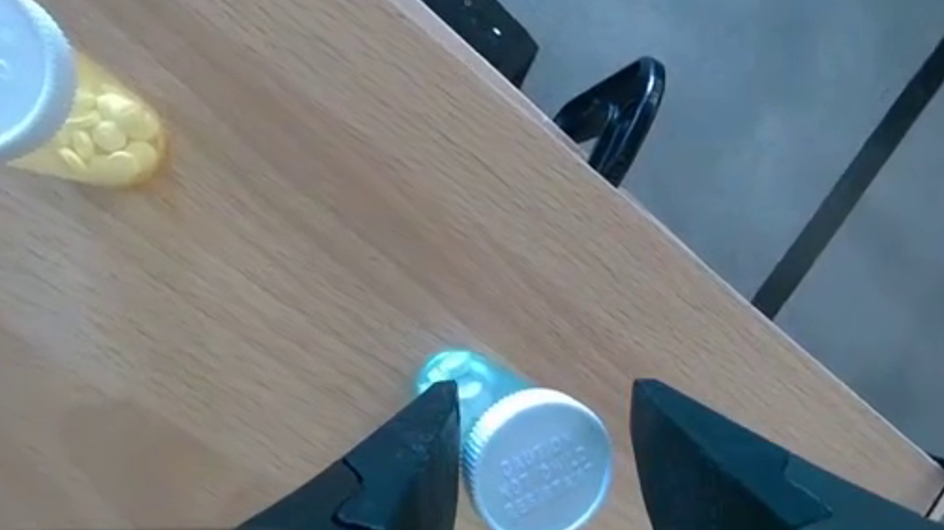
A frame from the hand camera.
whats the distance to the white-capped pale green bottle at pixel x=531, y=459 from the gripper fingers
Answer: 0.6 inches.
